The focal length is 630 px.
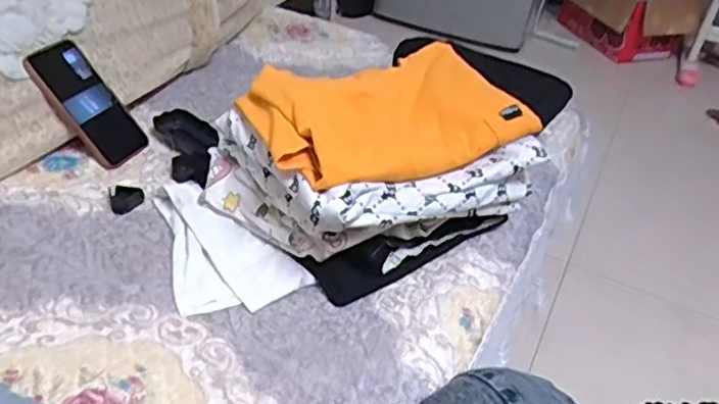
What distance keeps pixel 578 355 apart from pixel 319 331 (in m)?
0.903

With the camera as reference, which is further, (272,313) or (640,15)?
(640,15)

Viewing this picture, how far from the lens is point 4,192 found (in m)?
0.700

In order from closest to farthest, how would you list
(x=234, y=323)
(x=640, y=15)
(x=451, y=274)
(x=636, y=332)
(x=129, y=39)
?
(x=234, y=323) < (x=451, y=274) < (x=129, y=39) < (x=636, y=332) < (x=640, y=15)

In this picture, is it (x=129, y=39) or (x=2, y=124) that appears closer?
(x=2, y=124)

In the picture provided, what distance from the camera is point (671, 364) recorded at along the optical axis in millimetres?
1270

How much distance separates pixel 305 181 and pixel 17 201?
0.342 metres

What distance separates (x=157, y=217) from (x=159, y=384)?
0.212 m

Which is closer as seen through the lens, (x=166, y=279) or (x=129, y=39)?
(x=166, y=279)

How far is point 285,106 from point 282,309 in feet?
0.646

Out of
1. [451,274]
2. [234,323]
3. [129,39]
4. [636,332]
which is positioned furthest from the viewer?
[636,332]

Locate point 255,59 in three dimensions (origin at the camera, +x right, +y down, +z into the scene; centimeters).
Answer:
(-15.8, -21.7, 96.1)

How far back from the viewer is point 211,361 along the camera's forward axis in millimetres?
551

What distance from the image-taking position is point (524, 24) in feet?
5.617

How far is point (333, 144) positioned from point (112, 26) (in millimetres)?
391

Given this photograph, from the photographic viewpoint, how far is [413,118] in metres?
0.671

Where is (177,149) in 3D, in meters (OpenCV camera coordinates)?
(-0.223, -0.064, 0.774)

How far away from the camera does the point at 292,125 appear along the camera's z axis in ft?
1.987

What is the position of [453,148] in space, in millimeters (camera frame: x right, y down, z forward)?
(94, -53, 629)

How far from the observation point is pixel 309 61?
969 millimetres

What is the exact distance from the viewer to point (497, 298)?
66.1 centimetres

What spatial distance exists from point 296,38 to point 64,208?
48.2 centimetres

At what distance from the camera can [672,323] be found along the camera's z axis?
48.54 inches
